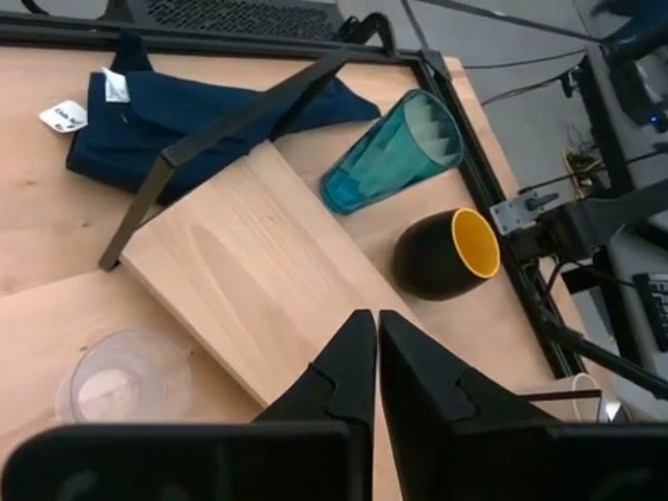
Input: What lateral offset do the fingertips have to make up to be aligned with the cup at x=446, y=262?
Output: right by 0.112 m
Input: How far ahead of the fingertips is the cup at x=446, y=262, measured along the gripper's pointing direction?
Output: 0.379 m
